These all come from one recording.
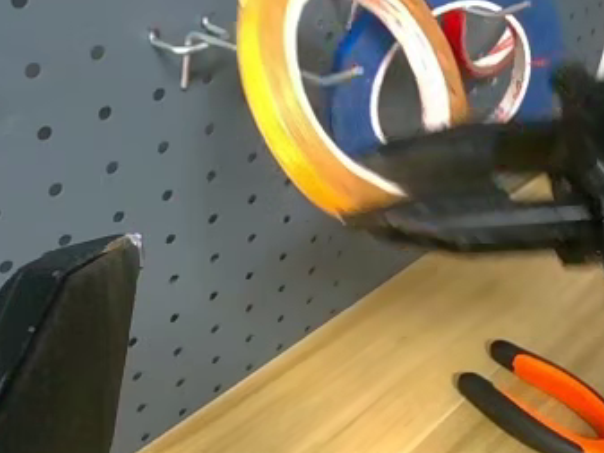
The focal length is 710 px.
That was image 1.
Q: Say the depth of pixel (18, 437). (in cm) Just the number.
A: 6.8
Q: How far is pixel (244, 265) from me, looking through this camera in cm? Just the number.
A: 37.9
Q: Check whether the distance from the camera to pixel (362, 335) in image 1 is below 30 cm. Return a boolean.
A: false
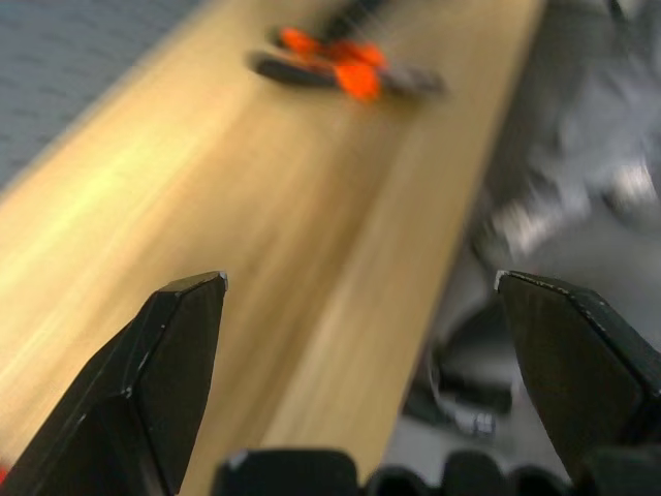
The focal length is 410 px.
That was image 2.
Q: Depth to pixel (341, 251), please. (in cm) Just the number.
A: 24.9
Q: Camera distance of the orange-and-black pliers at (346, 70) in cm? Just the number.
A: 31.3
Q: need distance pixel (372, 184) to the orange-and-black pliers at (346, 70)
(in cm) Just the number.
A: 10.4
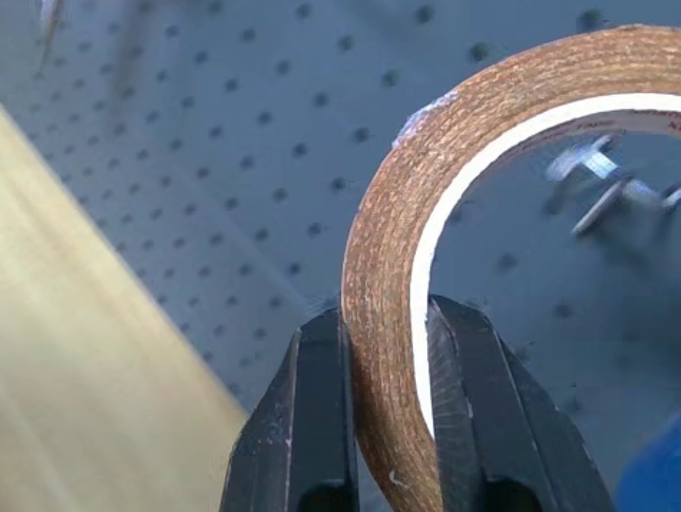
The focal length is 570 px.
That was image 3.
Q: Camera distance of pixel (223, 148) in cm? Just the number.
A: 27.0
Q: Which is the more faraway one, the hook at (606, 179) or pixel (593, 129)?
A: hook at (606, 179)
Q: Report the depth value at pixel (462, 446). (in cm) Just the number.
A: 6.7
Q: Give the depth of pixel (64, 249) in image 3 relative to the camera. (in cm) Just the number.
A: 35.1
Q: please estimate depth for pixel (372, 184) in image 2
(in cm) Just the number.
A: 27.3
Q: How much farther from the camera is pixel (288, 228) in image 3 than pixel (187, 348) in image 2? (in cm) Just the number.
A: 18.1
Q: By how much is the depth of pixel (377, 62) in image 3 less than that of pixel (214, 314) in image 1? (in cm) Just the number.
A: 17.2
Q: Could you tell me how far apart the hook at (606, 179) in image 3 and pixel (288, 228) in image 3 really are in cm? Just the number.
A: 13.9
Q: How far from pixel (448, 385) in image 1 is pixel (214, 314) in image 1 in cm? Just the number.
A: 14.7
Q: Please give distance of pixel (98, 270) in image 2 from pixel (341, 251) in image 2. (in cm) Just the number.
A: 14.6
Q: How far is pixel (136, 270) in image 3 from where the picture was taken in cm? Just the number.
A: 35.4
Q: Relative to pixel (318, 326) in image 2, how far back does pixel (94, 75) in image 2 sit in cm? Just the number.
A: 6.6
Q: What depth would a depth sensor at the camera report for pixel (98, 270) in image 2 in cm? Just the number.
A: 24.1
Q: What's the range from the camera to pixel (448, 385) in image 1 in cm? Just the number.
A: 41.8
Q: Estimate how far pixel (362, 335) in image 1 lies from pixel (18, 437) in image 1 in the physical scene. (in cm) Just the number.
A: 38.7
